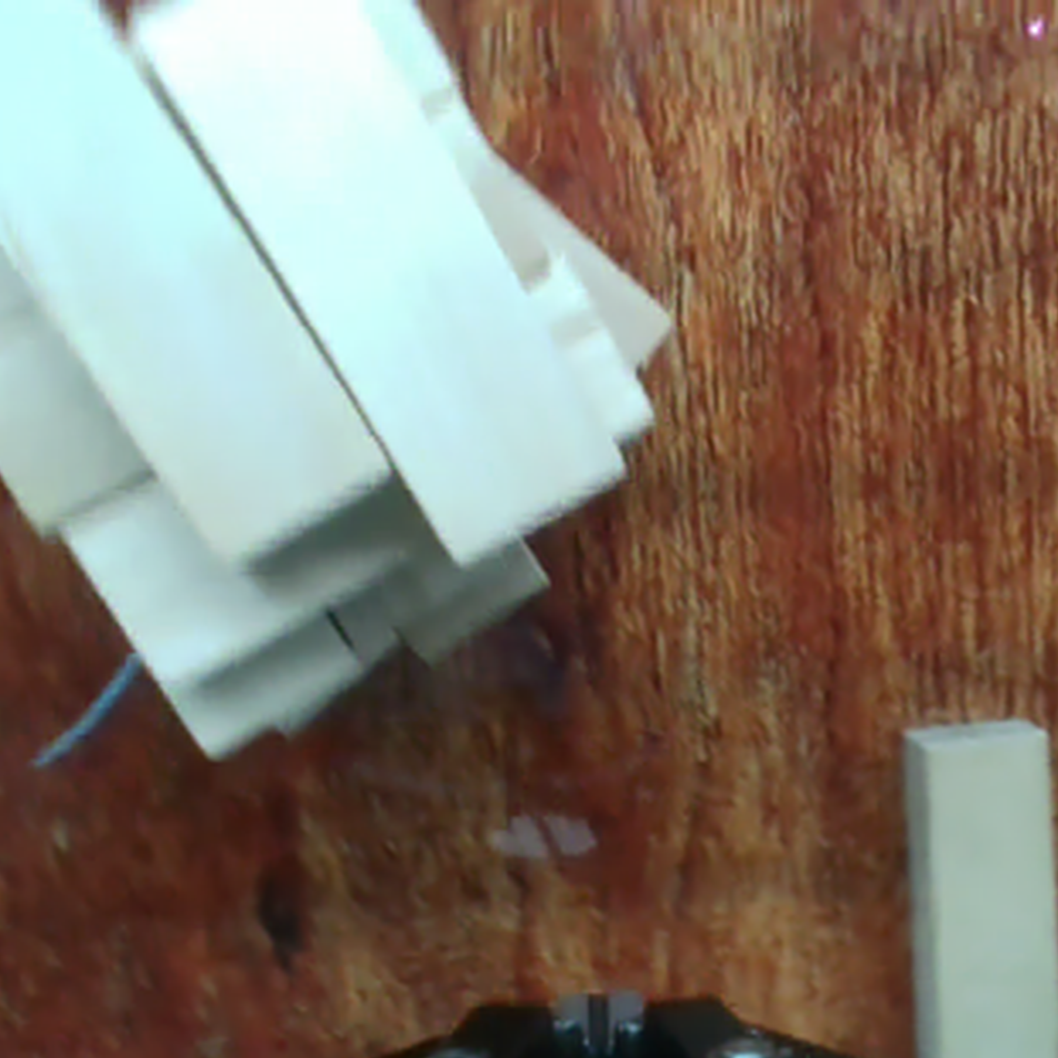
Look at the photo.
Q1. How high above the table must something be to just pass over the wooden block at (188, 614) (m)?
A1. 0.089 m.

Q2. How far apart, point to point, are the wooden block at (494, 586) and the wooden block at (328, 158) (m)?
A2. 0.082 m.

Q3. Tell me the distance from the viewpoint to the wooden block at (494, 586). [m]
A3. 0.248 m.

